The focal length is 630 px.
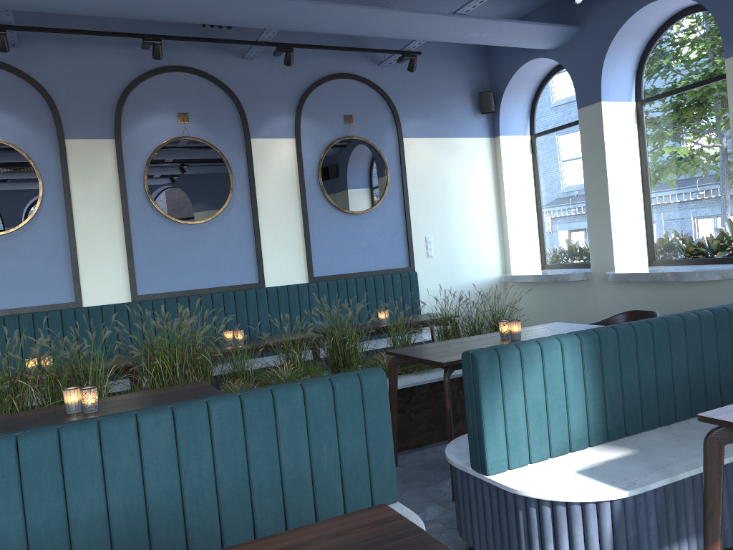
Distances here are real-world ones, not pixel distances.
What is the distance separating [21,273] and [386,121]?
4022mm

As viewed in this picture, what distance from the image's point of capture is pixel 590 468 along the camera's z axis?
8.31 feet

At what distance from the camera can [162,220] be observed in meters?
6.10

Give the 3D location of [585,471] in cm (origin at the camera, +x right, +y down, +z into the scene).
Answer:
(86, 77, 250)

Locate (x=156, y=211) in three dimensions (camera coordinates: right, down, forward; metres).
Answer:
(-2.01, -0.61, 6.08)

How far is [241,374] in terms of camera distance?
4.27 metres

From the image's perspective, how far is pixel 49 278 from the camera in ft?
18.6

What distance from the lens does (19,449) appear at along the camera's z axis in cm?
183

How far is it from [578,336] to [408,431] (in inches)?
76.3

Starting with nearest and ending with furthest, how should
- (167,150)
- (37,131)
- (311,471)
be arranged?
(311,471) < (37,131) < (167,150)

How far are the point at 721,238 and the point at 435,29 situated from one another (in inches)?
128

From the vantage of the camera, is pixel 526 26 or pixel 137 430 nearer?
pixel 137 430

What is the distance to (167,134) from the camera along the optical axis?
613cm

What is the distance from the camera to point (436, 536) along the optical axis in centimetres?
306

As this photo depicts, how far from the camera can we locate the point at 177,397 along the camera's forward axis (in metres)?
3.18

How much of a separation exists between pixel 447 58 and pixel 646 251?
3186 mm

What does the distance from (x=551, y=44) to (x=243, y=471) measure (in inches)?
232

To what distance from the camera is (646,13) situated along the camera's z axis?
5.87 meters

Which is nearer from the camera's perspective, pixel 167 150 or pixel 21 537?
pixel 21 537

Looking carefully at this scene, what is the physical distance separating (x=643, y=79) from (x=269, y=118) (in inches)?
150

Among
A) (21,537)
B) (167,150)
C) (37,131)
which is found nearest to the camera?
(21,537)

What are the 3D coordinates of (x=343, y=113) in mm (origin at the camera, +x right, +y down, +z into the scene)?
(-247, -1766, 6947)
